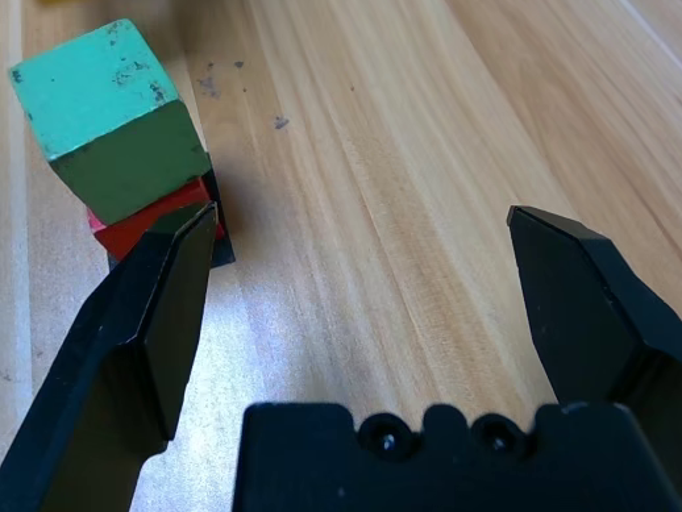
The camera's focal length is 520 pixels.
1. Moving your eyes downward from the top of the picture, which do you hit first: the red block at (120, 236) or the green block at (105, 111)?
the green block
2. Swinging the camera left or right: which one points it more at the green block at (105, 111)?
left
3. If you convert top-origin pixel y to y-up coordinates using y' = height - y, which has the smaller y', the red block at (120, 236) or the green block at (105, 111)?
the red block
